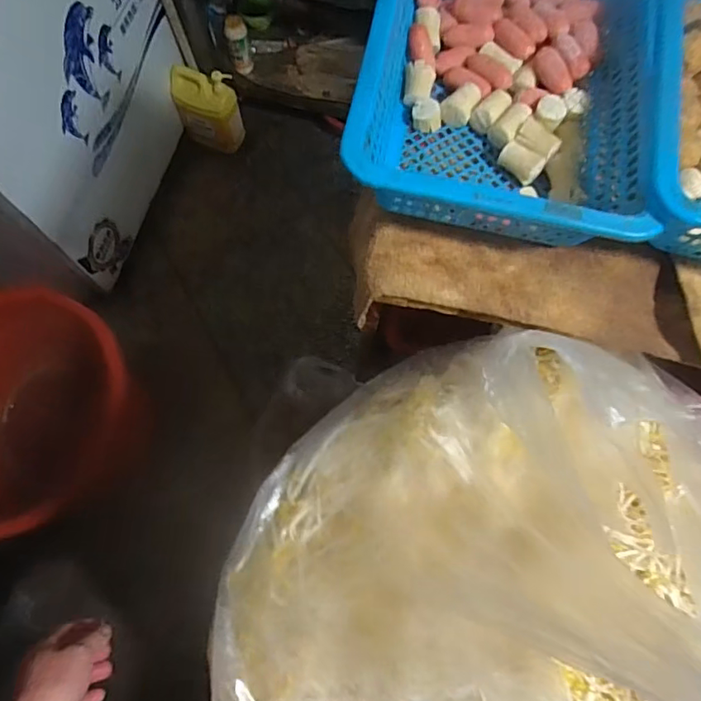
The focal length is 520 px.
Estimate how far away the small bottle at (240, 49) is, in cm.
147.0
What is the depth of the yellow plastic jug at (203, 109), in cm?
154.0
